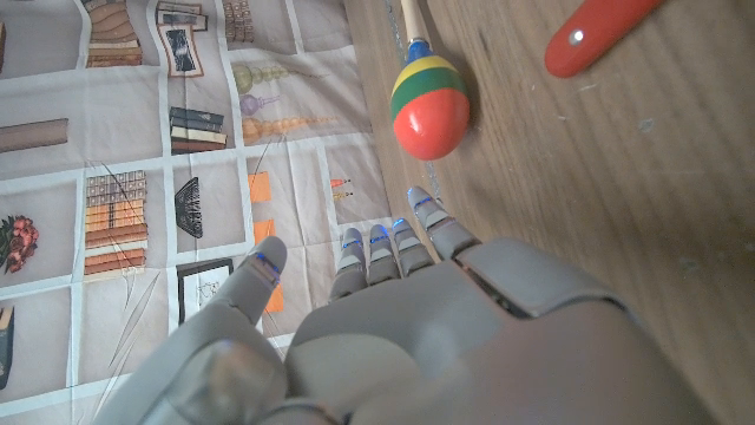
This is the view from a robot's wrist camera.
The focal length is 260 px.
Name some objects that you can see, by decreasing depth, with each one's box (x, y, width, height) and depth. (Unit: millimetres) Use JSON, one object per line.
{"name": "bookshelf print fabric", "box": [0, 0, 392, 425], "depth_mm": 516}
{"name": "striped maraca", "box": [390, 0, 80, 161], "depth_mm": 169}
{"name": "red plastic handle", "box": [545, 0, 118, 78], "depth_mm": 90}

